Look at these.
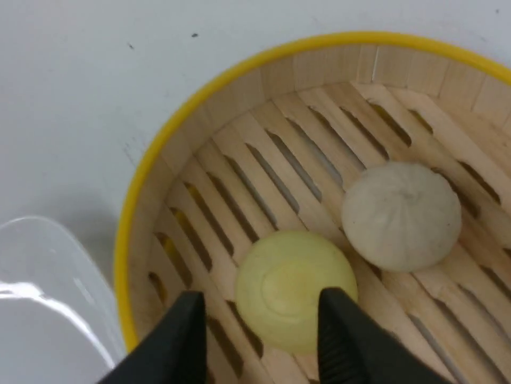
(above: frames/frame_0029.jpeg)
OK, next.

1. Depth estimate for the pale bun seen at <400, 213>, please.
212 mm
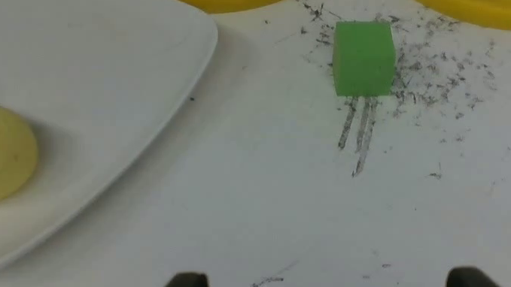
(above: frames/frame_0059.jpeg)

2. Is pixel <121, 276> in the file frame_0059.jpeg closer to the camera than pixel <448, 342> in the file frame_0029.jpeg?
No
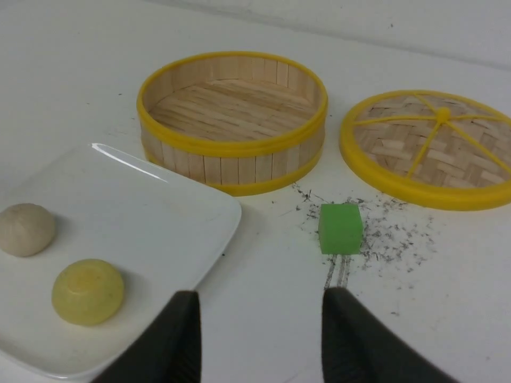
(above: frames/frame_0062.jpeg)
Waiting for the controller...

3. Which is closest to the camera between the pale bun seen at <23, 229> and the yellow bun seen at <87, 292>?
The yellow bun
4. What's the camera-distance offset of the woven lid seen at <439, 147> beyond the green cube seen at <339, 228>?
84 mm
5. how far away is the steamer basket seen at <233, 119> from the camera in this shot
516 mm
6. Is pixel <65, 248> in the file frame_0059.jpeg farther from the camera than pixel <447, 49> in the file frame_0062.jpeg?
No
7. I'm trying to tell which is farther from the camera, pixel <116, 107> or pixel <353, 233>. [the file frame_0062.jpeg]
Pixel <116, 107>
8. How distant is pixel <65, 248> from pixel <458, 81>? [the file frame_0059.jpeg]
242 mm
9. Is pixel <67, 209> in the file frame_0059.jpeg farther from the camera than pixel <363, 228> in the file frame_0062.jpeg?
No
